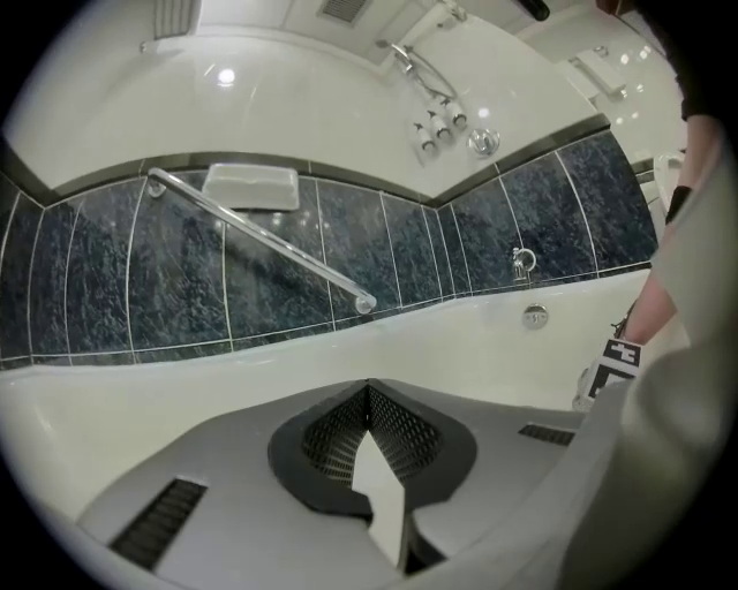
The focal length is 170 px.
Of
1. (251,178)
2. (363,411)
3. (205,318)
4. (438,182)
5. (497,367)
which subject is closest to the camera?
(363,411)

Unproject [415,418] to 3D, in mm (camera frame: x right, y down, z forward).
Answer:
(23, 57, 65)

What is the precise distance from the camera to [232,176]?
0.28 m

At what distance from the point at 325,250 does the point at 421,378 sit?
0.44m

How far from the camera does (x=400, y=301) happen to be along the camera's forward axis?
1.774ft

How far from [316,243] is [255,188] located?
0.19 m

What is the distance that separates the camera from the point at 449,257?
723 mm

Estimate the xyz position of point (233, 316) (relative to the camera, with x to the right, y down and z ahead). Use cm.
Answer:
(-26.3, 5.1, 30.2)

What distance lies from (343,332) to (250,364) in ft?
0.71

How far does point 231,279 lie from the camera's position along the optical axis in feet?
1.01

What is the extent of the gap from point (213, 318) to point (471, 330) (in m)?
0.76

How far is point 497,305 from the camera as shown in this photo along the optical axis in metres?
0.52

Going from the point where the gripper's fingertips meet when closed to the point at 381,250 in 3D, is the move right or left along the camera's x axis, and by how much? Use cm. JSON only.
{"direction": "right", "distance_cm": 4.7}

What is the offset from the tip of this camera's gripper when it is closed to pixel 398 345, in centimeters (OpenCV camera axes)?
(8.5, 9.0, 33.1)

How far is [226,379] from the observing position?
0.25 m

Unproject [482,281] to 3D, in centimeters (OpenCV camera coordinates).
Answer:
(47.3, -3.7, 60.7)

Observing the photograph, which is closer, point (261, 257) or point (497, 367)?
point (261, 257)

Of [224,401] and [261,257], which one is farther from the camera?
[261,257]

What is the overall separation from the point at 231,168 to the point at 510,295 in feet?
2.98

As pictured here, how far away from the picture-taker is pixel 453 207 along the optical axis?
0.66m

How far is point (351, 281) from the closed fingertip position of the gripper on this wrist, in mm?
266

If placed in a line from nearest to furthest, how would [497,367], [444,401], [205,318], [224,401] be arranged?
1. [444,401]
2. [224,401]
3. [205,318]
4. [497,367]

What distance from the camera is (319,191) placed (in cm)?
43.8

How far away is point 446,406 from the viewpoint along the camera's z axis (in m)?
0.07

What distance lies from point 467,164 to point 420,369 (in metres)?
0.80

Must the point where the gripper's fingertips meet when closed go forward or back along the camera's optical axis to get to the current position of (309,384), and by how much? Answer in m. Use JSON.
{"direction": "forward", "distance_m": 0.210}

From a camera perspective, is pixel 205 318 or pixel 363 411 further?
pixel 205 318
